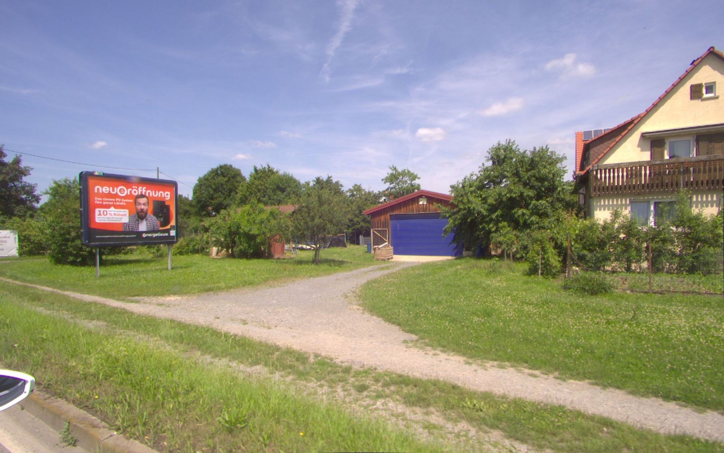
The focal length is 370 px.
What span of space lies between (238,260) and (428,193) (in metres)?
14.8

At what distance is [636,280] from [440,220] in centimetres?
1690

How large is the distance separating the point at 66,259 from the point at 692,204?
3019 centimetres

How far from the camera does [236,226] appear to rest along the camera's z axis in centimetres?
2219

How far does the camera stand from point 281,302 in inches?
414

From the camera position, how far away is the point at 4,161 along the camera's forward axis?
29609mm

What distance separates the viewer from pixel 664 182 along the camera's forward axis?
601 inches

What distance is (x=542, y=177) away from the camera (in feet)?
67.3

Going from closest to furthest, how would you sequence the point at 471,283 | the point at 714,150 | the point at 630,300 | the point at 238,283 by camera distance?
the point at 630,300, the point at 471,283, the point at 238,283, the point at 714,150

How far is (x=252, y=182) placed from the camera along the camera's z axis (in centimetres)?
5487

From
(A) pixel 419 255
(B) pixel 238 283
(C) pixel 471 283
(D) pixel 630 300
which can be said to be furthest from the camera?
(A) pixel 419 255

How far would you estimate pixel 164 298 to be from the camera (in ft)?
36.7

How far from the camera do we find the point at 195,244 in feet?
92.3

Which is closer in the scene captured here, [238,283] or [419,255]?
[238,283]

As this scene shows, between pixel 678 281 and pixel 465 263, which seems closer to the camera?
pixel 678 281

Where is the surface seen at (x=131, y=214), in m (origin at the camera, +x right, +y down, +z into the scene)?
(-9.82, -0.76, 15.75)

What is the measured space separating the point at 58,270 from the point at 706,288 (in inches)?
992

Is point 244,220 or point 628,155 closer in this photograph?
point 628,155

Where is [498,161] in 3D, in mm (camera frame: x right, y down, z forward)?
(8348, -4244, 22690)

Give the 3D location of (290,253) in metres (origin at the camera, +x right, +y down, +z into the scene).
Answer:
(-5.58, 1.53, 28.87)

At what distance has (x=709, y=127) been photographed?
16150mm

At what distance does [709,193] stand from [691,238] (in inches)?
99.5

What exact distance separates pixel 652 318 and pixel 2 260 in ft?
101
